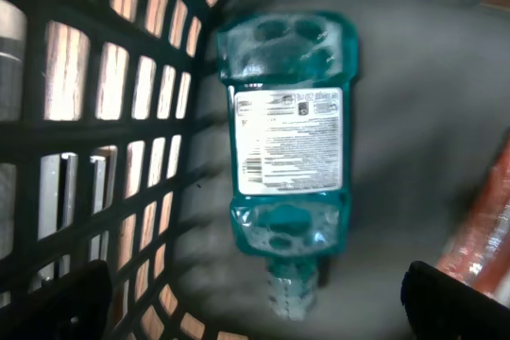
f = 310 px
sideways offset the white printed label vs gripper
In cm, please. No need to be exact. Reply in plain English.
2 centimetres to the right.

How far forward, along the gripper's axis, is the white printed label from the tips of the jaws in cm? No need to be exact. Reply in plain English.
Close to 11 centimetres.

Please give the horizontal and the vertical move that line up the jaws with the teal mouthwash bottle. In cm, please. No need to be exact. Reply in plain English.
2 centimetres to the right and 6 centimetres up to line up with the teal mouthwash bottle.

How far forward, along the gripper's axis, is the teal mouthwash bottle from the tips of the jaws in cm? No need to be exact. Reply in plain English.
12 centimetres forward.

